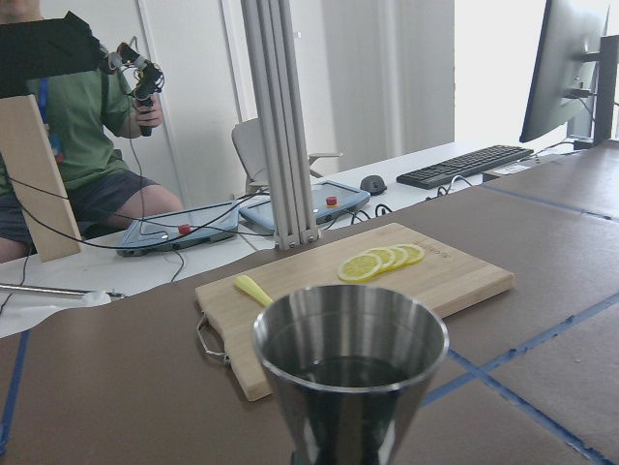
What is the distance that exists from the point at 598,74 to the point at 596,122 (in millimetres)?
118

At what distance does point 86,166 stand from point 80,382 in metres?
1.139

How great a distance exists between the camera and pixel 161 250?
42.11 inches

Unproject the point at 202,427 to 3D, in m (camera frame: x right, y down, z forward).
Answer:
(-0.094, 0.168, 0.392)

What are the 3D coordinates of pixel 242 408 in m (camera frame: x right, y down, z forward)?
(-0.061, 0.157, 0.408)

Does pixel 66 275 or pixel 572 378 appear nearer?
pixel 572 378

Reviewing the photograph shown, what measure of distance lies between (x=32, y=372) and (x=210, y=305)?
208mm

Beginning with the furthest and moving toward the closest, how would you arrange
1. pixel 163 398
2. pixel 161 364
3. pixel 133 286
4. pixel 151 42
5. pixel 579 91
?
pixel 151 42 → pixel 579 91 → pixel 133 286 → pixel 161 364 → pixel 163 398

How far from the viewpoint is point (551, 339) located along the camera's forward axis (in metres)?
0.433

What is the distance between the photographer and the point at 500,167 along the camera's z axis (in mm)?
1352

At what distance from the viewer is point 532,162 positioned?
111.3cm

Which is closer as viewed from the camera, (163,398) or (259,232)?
(163,398)

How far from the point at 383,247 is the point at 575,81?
0.880 metres

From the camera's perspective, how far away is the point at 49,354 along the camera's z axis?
1.758ft

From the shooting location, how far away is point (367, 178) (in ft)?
4.244

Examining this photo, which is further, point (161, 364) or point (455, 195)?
point (455, 195)

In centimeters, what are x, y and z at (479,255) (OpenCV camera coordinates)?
(23.1, 2.8, 61.6)

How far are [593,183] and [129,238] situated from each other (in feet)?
3.317

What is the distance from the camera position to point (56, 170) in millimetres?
1111

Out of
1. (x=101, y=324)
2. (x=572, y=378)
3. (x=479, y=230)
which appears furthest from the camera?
(x=479, y=230)

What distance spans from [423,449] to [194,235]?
835 millimetres

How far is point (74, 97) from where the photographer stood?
1.413 m

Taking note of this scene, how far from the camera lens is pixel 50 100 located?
4.509 ft
